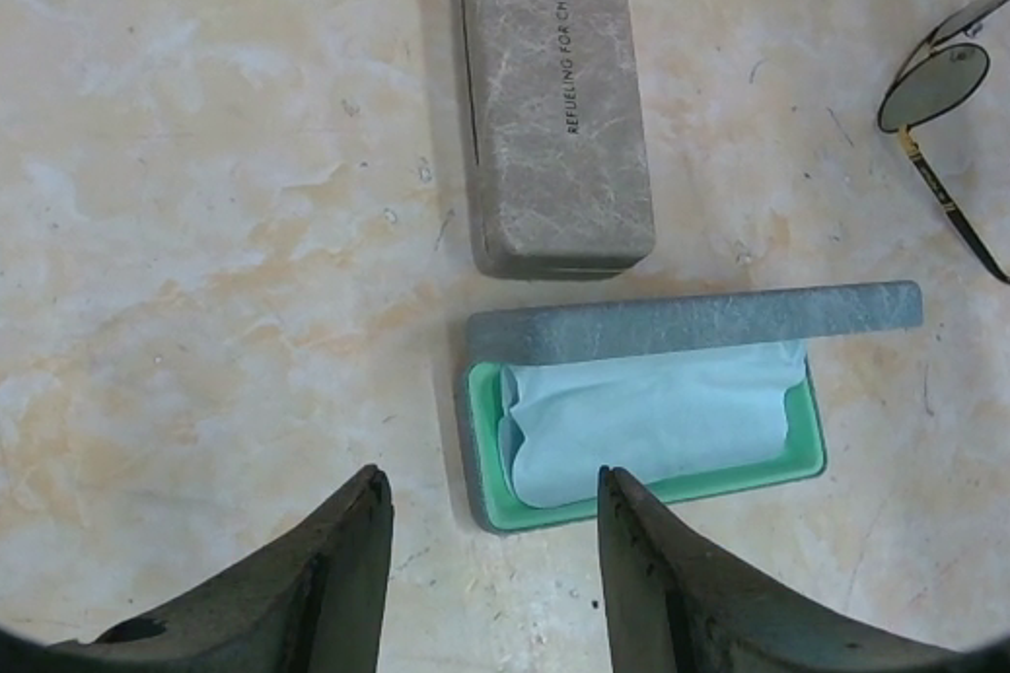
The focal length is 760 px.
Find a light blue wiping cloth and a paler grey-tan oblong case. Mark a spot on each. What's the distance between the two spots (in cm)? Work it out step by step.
Light blue wiping cloth: at (685, 413), depth: about 32.4 cm
Paler grey-tan oblong case: at (561, 203), depth: about 28.6 cm
Difference across the image: about 9.8 cm
Depth difference = 32.4 - 28.6 = 3.8 cm
Straight-line distance = sqrt(difference across the image^2 + depth difference^2) = sqrt(9.8^2 + 3.8^2) = 10.5 cm
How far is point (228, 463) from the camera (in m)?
0.266
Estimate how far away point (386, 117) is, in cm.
30.6
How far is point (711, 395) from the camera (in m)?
0.328
